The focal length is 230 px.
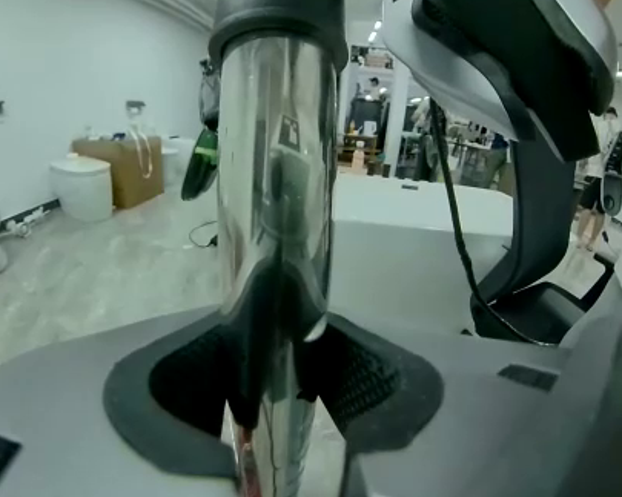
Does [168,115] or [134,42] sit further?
[168,115]

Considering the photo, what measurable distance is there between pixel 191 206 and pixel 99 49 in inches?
79.76

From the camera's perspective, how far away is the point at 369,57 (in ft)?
10.74

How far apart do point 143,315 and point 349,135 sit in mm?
3525

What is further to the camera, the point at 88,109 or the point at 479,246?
the point at 88,109

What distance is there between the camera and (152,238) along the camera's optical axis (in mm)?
1422

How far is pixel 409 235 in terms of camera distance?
2.723 ft

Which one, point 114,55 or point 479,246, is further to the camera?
point 114,55

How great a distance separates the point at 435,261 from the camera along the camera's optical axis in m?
0.89

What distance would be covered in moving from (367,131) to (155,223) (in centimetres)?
323.0

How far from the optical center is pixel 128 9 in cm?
121.2

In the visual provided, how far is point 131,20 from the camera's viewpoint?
4.362 ft

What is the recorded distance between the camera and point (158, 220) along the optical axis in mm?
1650

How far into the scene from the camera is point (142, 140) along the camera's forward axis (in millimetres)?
1608

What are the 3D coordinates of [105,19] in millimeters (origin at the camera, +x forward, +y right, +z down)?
(1034, -2084, -2281)

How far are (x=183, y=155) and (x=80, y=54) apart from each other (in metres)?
1.71

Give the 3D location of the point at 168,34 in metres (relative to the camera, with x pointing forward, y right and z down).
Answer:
(1.965, -1.952, -2.962)
